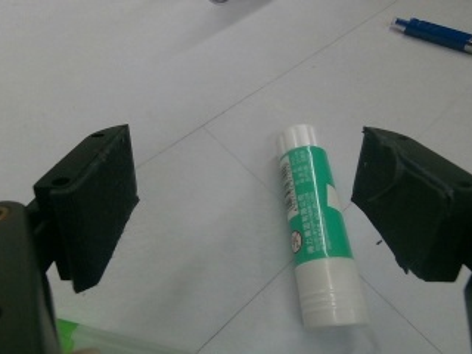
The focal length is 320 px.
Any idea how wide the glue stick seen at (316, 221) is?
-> 2.4 cm.
